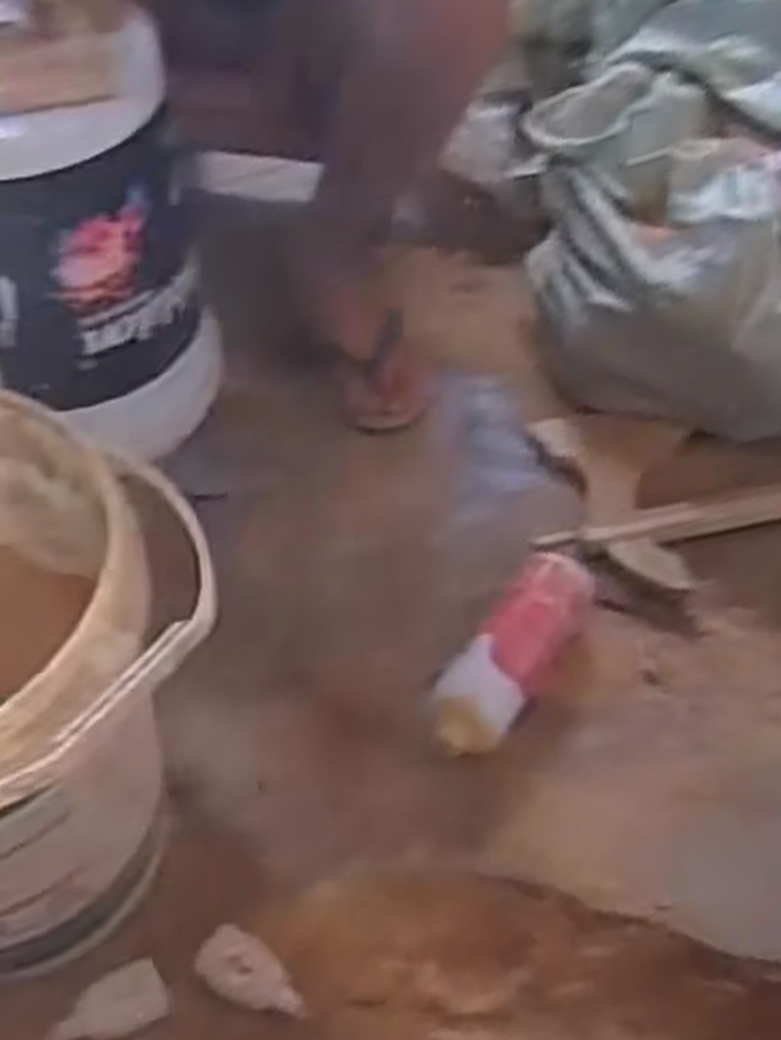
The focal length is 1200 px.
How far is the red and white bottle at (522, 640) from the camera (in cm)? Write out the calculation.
Edges: (577, 559), (444, 745)
Actual span ≈ 19.0 cm
Apparent span = √((577 - 444)² + (745 - 559)²) = 229 px
Distance = focal length · actual span / apparent span = 1200 · 19.0 / 229 = 99.6 cm
